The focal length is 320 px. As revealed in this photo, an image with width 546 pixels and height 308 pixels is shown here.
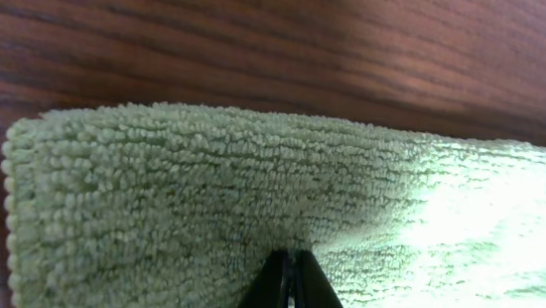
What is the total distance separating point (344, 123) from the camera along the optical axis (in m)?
0.100

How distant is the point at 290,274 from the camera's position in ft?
0.281

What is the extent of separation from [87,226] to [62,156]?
0.055ft

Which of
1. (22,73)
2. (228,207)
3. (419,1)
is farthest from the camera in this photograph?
(419,1)

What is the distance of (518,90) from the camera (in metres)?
0.144

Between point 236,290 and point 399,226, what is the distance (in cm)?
6.1

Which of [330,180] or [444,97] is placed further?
[444,97]

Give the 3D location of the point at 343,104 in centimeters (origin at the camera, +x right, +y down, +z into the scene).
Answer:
(2.3, -1.6, 10.1)

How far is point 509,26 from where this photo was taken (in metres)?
0.134

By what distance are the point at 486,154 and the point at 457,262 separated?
0.047m

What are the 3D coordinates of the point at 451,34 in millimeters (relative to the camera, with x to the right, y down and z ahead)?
(68, -45, 118)

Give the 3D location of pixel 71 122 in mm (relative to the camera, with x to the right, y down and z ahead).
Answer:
(-42, -7, 70)

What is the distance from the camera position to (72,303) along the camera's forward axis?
0.251ft

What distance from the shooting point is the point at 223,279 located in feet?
0.301

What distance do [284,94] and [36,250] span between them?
69 mm

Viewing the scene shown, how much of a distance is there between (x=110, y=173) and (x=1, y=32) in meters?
0.033

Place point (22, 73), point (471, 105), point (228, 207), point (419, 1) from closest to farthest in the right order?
point (22, 73)
point (228, 207)
point (419, 1)
point (471, 105)

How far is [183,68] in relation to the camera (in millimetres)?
79

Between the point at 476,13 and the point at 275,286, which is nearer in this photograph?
the point at 275,286

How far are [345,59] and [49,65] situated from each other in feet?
0.249

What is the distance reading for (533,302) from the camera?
16.0cm

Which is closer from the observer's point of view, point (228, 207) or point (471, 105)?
point (228, 207)

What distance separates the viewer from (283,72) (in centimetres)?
9.0
